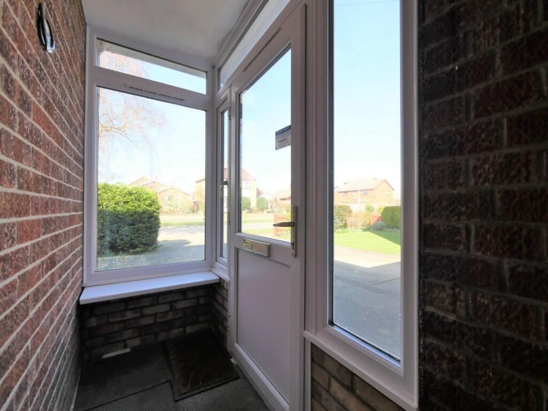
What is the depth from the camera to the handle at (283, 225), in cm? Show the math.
Edges: (292, 205), (292, 256)
Physical size parallel to the image plane ≈ 24.3 cm
Size in pixels = 256 - 205 = 51 px
Focal length ≈ 220 px
Depth = focal length * physical size / size in pixels = 220 * 24.3 / 51 = 104.8 cm
